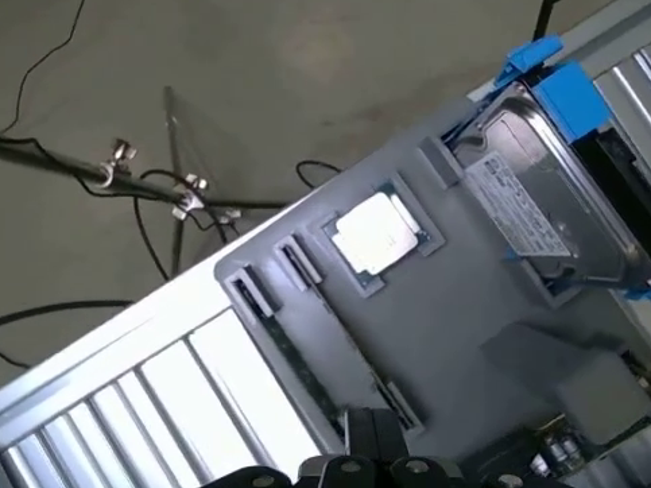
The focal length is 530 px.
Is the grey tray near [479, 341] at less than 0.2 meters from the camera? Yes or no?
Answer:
no
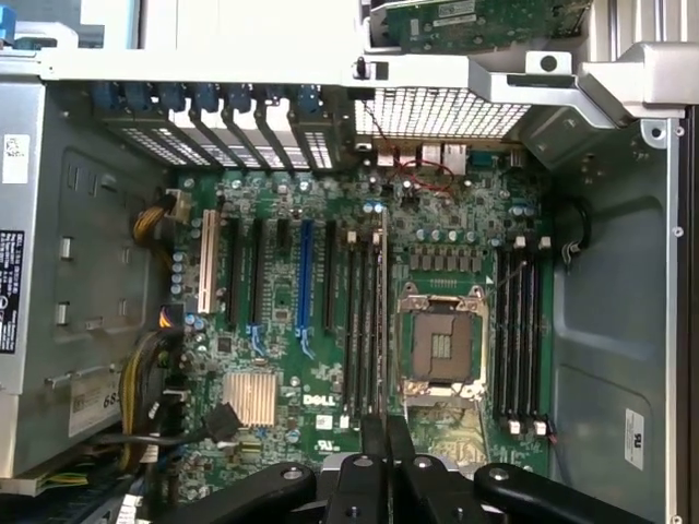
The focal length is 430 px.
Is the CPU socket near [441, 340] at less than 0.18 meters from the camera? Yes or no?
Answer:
no
